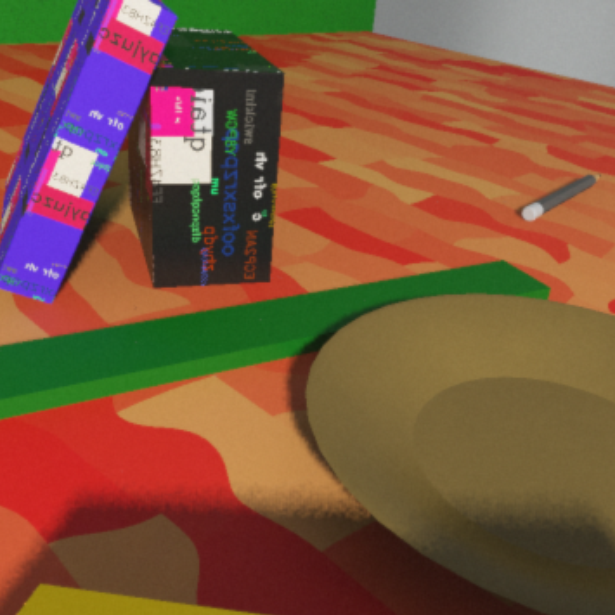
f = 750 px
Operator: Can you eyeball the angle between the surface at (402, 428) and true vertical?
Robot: 65 deg
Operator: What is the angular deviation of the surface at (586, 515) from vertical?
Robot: 90 deg
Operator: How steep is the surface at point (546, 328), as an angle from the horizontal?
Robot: 28 deg
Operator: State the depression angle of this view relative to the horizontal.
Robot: 28 deg
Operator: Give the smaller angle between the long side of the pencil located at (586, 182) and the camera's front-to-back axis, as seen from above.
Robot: 36 deg
